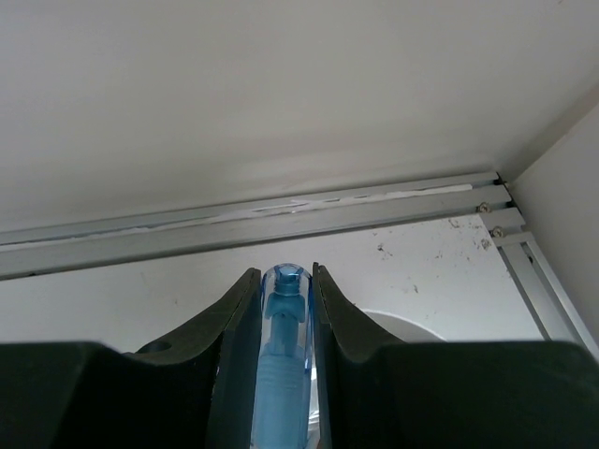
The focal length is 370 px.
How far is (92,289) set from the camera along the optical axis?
27.9 cm

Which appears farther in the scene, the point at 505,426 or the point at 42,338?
the point at 42,338

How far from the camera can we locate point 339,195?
1.189 ft

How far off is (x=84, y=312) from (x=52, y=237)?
7.7 cm

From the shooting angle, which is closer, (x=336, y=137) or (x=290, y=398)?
(x=290, y=398)

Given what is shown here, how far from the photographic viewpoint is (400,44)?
0.225 metres

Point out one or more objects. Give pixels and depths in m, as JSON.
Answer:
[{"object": "blue pen", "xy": [284, 374], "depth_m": 0.140}]

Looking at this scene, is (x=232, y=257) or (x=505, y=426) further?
(x=232, y=257)

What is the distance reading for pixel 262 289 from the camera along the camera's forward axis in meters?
0.141

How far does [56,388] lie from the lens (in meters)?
0.032

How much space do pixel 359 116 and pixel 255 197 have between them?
0.126 meters

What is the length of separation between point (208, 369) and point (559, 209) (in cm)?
39.4

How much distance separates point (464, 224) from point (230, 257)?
218 mm

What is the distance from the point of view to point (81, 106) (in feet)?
0.696

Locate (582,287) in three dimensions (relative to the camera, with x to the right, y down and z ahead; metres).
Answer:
(0.259, 0.056, 0.337)

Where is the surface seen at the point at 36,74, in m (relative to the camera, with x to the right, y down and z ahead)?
(-0.137, -0.079, 0.189)

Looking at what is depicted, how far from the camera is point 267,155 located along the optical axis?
0.295m

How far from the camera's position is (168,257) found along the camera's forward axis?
300 mm
